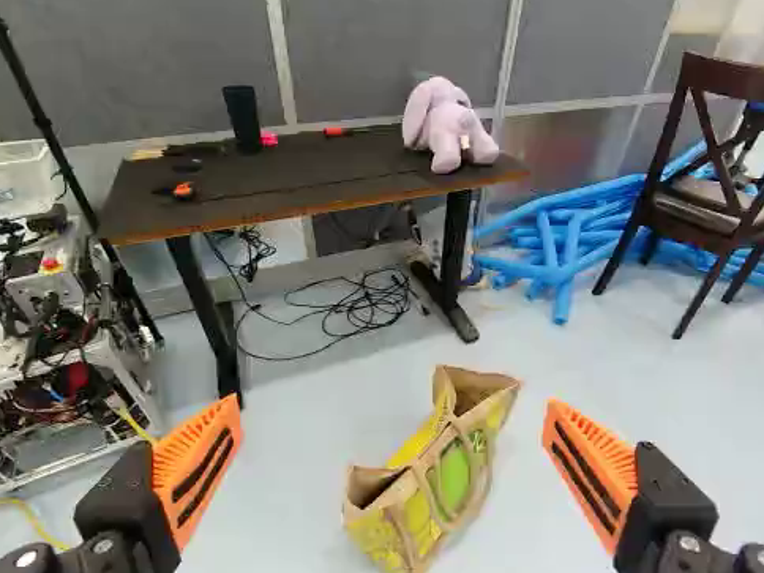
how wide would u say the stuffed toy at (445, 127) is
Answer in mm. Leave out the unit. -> 206
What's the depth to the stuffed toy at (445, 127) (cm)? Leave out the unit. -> 98.3
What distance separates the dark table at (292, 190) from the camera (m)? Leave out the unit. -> 0.914
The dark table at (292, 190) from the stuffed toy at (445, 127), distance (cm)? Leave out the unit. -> 43.3
